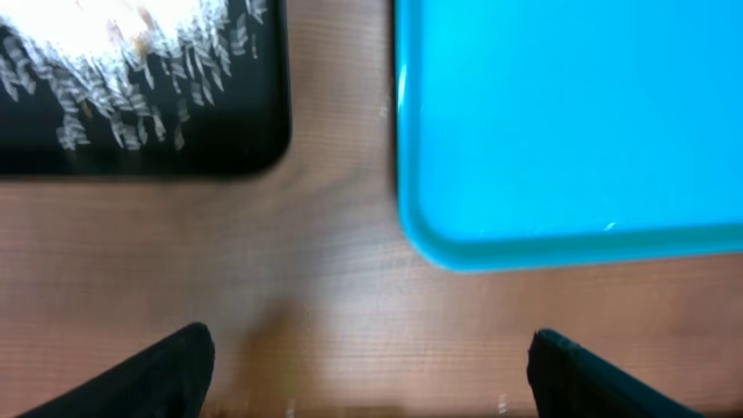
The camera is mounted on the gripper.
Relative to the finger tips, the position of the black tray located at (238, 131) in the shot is higher.
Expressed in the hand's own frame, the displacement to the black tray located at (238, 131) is 0.072m to the left, 0.020m up and 0.130m forward.
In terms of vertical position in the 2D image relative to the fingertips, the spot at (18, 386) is further down.
